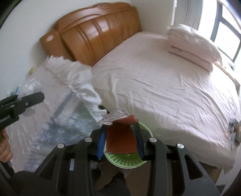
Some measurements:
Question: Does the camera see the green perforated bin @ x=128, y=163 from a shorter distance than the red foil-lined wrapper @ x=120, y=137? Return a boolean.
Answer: false

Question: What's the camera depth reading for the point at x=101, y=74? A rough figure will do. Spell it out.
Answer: seven hundred fifty-three millimetres

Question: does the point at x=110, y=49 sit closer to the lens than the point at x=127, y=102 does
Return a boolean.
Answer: false

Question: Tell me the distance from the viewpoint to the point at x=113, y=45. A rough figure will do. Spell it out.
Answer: nine hundred forty-eight millimetres

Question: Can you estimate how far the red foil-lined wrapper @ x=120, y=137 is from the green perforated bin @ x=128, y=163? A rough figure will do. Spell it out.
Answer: four hundred seventy-nine millimetres

